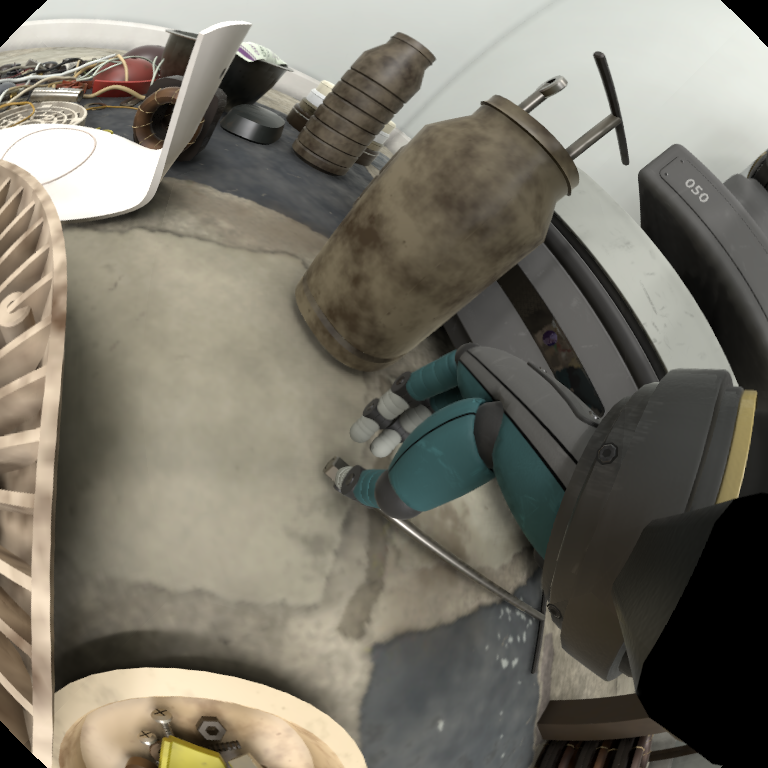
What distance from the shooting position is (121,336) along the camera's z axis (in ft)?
0.401

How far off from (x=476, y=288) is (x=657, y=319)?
5.54 inches

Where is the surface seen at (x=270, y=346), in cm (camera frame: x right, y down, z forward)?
(-7.3, -2.4, 18.9)

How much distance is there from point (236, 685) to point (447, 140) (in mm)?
251

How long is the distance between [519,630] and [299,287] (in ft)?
1.117

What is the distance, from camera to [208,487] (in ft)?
0.403

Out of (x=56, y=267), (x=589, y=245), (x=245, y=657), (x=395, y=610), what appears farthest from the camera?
(x=589, y=245)

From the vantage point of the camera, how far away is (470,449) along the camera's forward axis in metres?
0.075

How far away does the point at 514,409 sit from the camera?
0.070 metres

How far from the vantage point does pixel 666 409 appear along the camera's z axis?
0.032 meters

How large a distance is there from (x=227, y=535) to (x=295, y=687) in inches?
3.29

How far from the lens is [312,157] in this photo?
382mm

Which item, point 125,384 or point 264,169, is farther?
point 264,169

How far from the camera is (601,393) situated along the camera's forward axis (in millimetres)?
178

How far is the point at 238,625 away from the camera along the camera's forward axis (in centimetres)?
9.5

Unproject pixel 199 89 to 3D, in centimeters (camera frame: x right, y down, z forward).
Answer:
(-9.5, -15.2, 8.5)

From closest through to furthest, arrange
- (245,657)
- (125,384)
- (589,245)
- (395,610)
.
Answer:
1. (245,657)
2. (125,384)
3. (395,610)
4. (589,245)

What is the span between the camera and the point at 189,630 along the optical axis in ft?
0.265

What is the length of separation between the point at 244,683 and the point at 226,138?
1.751 feet

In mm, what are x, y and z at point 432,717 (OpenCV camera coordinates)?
(30, 209, 109)

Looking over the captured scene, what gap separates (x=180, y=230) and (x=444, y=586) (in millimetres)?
323

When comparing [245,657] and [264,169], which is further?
[264,169]

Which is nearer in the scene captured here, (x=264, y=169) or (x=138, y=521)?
(x=138, y=521)
